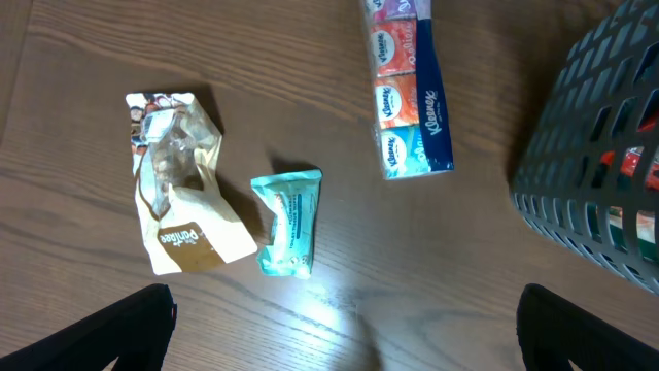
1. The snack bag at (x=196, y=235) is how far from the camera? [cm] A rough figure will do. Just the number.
38
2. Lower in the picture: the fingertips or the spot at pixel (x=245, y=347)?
the spot at pixel (x=245, y=347)
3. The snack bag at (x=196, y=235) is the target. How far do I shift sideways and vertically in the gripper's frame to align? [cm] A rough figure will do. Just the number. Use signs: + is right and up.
(-15, -15)
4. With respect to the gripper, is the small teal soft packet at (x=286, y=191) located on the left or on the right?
left
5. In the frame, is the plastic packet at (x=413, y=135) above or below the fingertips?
above
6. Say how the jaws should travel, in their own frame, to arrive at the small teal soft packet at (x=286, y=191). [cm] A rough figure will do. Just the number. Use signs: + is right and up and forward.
(-5, -10, 26)
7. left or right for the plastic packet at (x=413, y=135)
right
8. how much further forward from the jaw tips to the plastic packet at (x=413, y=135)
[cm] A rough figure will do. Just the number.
26
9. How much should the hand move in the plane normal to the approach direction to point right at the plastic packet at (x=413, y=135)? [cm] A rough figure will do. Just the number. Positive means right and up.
(8, -3)
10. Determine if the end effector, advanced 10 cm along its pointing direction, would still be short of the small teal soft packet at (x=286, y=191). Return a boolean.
true
